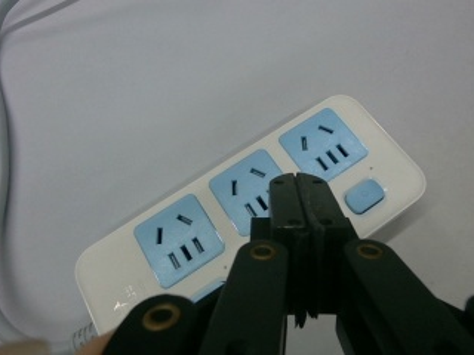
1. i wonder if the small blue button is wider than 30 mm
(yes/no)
no
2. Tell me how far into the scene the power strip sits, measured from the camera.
149 mm
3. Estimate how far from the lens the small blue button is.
153 mm
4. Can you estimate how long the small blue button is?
19 mm
